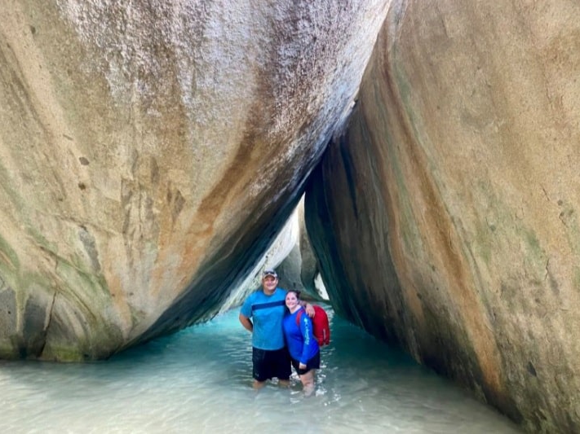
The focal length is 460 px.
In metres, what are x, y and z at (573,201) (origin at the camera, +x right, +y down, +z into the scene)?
(1.73, -0.09, 2.77)

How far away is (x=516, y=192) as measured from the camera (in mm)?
3153

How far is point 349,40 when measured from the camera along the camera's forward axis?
5.27 meters

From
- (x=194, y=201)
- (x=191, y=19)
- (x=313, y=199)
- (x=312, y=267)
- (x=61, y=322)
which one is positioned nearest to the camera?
(x=191, y=19)

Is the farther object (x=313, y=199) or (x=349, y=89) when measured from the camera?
(x=313, y=199)

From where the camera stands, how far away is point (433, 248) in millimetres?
4483

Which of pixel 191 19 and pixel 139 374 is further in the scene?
pixel 139 374

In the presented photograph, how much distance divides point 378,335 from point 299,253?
794cm

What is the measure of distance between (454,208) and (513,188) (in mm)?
749

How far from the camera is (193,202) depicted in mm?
4852

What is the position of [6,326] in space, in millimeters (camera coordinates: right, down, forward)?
(-3556, 1384, 5726)

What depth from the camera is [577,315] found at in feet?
9.56

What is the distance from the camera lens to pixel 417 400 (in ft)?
15.0

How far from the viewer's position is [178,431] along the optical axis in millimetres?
3870

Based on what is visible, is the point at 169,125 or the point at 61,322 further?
the point at 61,322

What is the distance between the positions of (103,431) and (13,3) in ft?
11.7

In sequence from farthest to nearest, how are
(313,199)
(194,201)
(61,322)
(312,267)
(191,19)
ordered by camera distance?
(312,267) > (313,199) > (61,322) > (194,201) > (191,19)

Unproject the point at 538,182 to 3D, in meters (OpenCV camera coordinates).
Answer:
(1.62, -0.22, 2.97)

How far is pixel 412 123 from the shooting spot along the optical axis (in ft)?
13.9

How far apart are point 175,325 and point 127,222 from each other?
3.59 metres

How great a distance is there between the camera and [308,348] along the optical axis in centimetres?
497

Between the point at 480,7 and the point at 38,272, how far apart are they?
530cm

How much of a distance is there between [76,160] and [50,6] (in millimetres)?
1405
